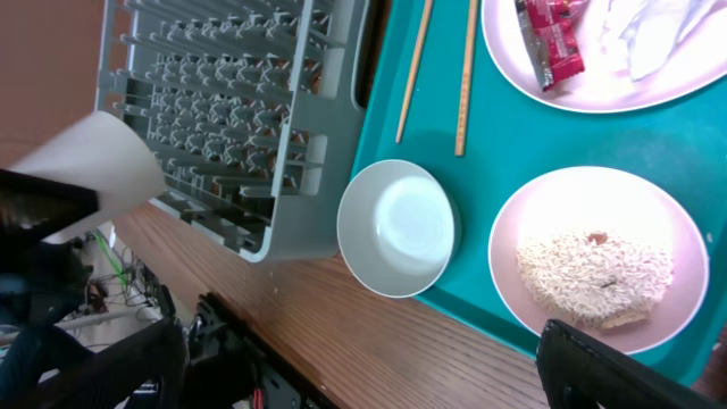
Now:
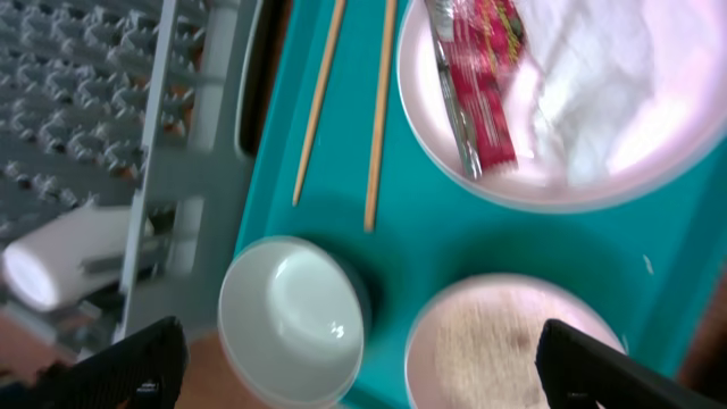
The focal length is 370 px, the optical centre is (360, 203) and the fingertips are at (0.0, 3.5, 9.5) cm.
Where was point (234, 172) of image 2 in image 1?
[350, 118]
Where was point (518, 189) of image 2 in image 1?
[591, 102]
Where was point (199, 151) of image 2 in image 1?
[326, 97]
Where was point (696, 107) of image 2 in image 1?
out of view
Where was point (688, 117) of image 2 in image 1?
out of view
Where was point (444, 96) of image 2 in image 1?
[521, 27]
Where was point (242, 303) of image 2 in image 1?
[356, 218]
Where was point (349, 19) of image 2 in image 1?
out of view
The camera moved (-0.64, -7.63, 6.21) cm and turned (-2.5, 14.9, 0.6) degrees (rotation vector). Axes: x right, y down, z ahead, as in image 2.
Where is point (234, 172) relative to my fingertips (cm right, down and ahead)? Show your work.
Match in image 1: (350, 118)
Lens distortion: small
Corrected for the turn = (350, 118) rotated by (2.5, -14.9, -0.6) degrees = (249, 97)
Shift in y = 97 - 172 = -75 px
Pixels from centre = 97 - 203 = -106 px
Depth = (focal length * move down - pixels from centre * move ahead) / shift = (370 * (-7.63) - (-106) * 6.21) / (-75) = (-2823.1 - (-658.26)) / (-75) = -2164.84 / (-75) = 28.9 cm
Right of the camera = (x - centre x) * depth / focal length = (234 - 360) * 28.9 / 370 = -9.8 cm
Down from the camera = (y - centre y) * depth / focal length = (172 - 203) * 28.9 / 370 = -2.4 cm
From the fingertips = (right, down, depth) - fingertips = (-9.8, -2.4, 28.9) - (0.0, 3.5, 9.5) = (-9.8, -5.9, 19.4) cm
Between the fingers? no
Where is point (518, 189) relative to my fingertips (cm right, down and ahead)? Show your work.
Match in image 1: (591, 102)
Lens distortion: small
Corrected for the turn = (591, 102) rotated by (2.5, -14.9, -0.6) degrees = (475, 95)
Shift in y = 95 - 189 = -94 px
Pixels from centre = 95 - 203 = -108 px
Depth = (focal length * move down - pixels from centre * move ahead) / shift = (370 * (-7.63) - (-108) * 6.21) / (-94) = (-2823.1 - (-670.68)) / (-94) = -2152.42 / (-94) = 22.9 cm
Right of the camera = (x - centre x) * depth / focal length = (518 - 360) * 22.9 / 370 = 9.8 cm
Down from the camera = (y - centre y) * depth / focal length = (189 - 203) * 22.9 / 370 = -0.9 cm
From the fingertips = (right, down, depth) - fingertips = (9.8, -0.9, 22.9) - (0.0, 3.5, 9.5) = (9.8, -4.4, 13.4) cm
Between the fingers? no
